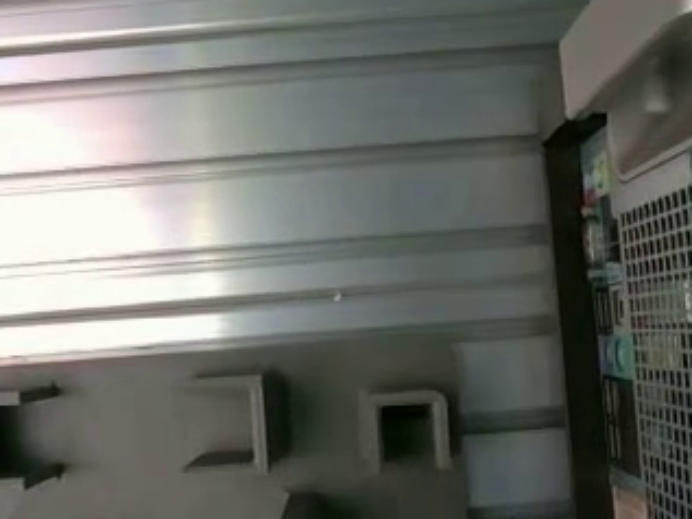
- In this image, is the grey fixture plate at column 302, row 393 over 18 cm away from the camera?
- Yep
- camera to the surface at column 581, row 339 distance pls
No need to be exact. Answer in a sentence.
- The depth is 35 cm.
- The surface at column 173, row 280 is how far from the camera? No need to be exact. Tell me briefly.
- Looks like 37 cm.
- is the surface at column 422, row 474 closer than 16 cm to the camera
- Nope
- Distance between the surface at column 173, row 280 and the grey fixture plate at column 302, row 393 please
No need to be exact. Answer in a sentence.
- It's about 7 cm.
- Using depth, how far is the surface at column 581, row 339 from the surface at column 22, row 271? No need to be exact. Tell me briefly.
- Around 24 cm, point to point.
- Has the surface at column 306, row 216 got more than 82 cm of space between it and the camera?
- Nope
